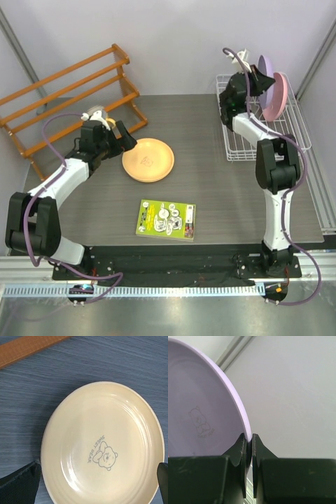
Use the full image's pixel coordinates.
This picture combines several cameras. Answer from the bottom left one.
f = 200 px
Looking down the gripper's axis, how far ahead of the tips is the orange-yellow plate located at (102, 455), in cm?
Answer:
8.2 centimeters
